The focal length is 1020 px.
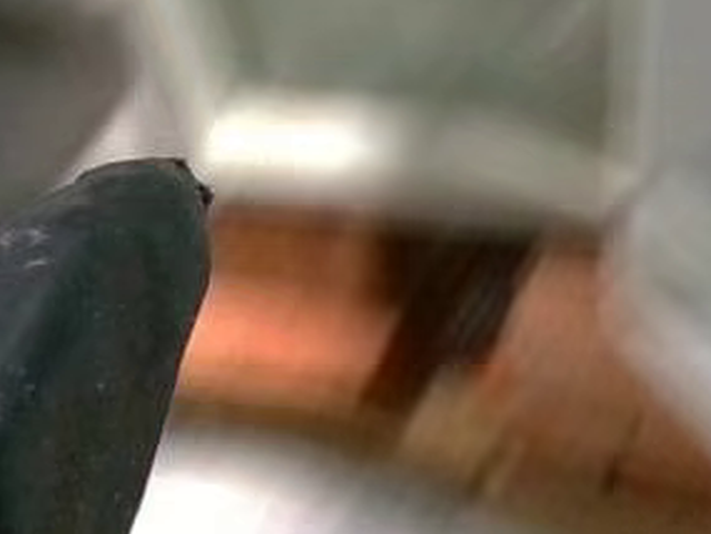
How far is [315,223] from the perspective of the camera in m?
0.902

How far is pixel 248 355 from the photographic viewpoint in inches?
37.04

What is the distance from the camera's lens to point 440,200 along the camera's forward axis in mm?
823

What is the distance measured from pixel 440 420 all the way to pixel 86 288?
2.874 ft

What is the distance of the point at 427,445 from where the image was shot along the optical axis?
0.907m

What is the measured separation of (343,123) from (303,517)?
34.3cm

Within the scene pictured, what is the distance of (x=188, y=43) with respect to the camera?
31.84 inches

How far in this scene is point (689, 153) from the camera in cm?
52.6

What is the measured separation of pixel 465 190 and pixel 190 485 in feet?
1.207

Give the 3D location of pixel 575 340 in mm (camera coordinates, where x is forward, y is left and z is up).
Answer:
(770, -170, -57)

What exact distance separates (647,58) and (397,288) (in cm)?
48.4

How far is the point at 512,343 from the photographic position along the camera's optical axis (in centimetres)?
78.2

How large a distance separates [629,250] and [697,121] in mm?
129

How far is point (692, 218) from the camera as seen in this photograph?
54.6 cm

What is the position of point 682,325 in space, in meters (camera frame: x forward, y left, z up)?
(0.604, -0.200, -0.037)

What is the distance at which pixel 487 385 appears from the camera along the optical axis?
942 mm

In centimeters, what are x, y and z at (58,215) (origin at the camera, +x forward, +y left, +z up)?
(8.1, 2.3, 0.4)

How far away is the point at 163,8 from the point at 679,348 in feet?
1.493
